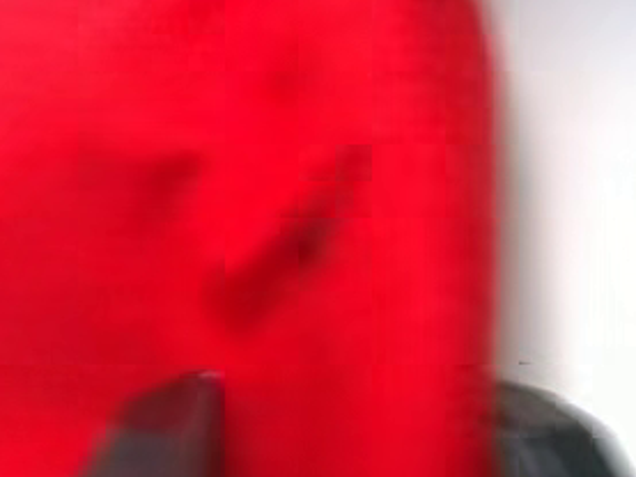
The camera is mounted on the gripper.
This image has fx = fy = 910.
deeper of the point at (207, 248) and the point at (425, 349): The point at (207, 248).
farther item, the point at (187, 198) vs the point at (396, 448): The point at (187, 198).
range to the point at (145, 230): 107 millimeters.
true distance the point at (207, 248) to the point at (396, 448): 39 millimeters.
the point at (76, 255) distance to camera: 104 millimeters.
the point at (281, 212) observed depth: 97 millimeters.
